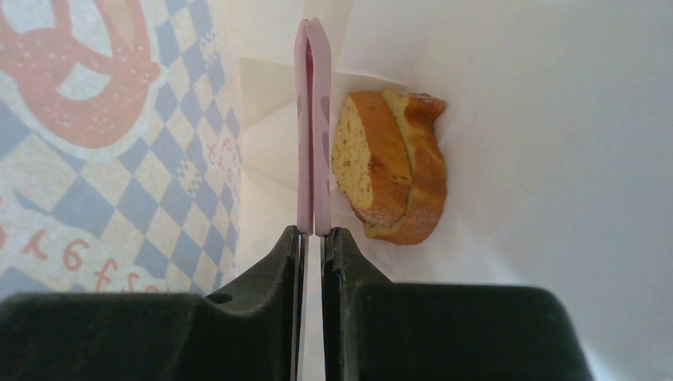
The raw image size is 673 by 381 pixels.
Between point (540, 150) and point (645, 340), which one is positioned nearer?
point (645, 340)

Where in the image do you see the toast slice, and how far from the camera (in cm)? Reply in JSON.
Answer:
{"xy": [390, 178], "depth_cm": 20.2}

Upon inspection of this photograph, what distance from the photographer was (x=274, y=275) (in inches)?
3.54

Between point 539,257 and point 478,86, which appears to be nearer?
point 539,257

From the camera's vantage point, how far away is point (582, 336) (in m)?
0.13

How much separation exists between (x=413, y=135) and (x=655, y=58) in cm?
11.7

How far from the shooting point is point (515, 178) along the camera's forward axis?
162 mm

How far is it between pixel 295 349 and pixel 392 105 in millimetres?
182

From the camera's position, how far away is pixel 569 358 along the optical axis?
0.03 meters

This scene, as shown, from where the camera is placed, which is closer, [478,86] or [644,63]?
[644,63]

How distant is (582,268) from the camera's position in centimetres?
12.9

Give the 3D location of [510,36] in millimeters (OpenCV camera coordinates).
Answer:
(85, -77, 168)

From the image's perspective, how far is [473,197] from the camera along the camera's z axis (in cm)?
18.9

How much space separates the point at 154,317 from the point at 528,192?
0.16m

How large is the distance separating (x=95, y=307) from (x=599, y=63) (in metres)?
0.16

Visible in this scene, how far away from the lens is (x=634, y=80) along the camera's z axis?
115 mm

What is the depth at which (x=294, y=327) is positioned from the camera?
92 mm

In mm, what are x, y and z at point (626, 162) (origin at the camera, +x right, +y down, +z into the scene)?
(99, -11, 116)
